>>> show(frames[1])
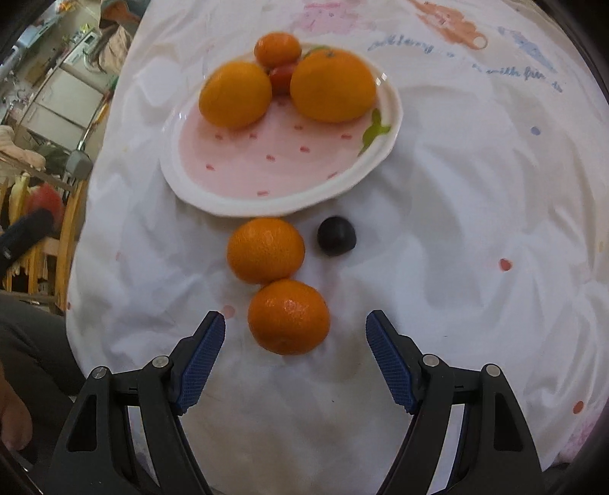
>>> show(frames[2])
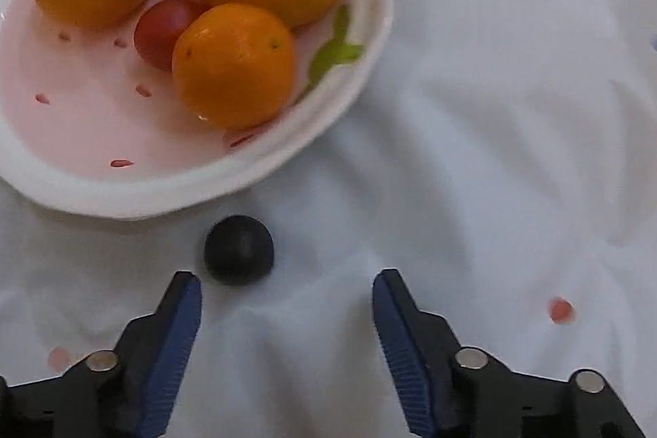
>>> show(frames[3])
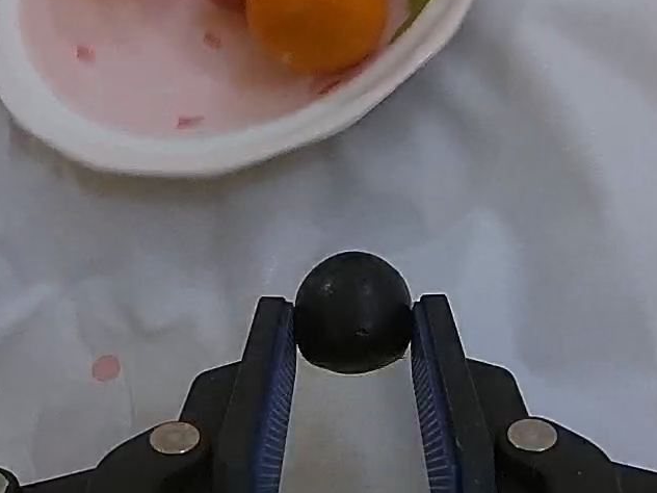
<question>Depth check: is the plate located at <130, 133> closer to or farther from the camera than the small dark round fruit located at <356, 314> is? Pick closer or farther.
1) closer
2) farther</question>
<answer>2) farther</answer>
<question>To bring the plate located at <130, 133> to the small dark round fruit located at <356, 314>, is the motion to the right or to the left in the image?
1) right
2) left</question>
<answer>1) right</answer>
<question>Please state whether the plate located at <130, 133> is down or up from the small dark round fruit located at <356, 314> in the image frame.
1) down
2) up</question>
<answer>2) up</answer>
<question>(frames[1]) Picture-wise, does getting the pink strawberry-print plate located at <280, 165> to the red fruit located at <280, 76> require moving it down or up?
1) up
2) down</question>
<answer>1) up</answer>
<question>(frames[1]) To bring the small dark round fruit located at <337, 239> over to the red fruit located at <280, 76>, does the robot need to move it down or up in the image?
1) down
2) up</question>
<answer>2) up</answer>
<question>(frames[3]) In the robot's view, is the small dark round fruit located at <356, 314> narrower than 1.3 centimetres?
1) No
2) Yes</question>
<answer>1) No</answer>
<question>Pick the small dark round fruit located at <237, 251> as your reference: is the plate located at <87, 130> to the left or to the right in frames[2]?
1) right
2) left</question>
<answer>2) left</answer>
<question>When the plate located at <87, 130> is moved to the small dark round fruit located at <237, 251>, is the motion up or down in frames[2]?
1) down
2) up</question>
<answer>1) down</answer>
